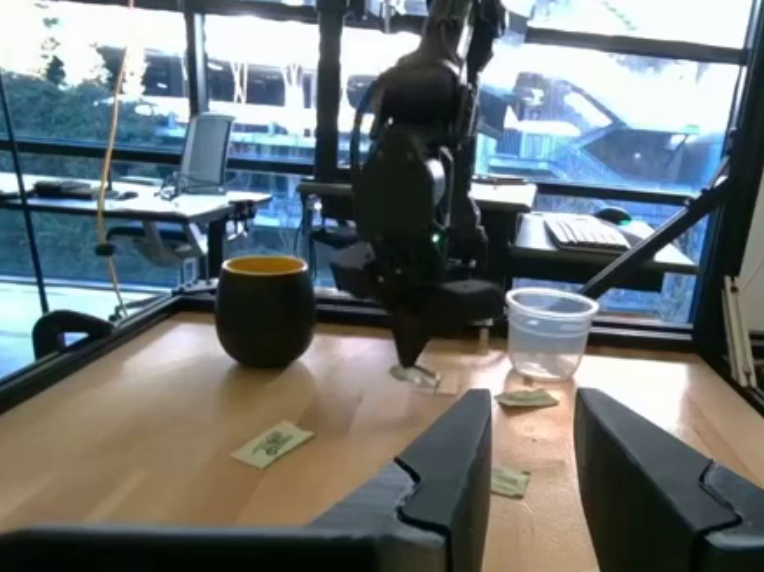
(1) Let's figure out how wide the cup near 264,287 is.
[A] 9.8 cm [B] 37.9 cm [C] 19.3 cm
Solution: A
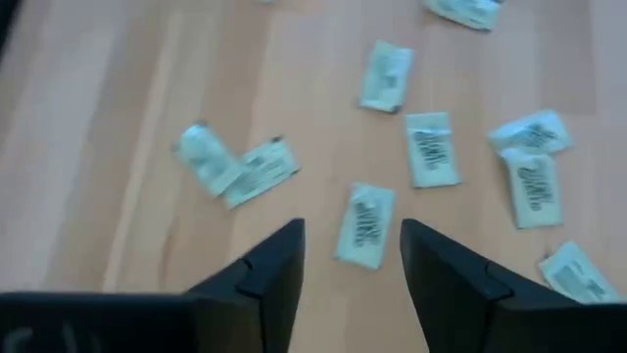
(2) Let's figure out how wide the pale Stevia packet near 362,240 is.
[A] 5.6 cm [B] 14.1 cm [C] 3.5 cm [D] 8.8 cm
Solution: C
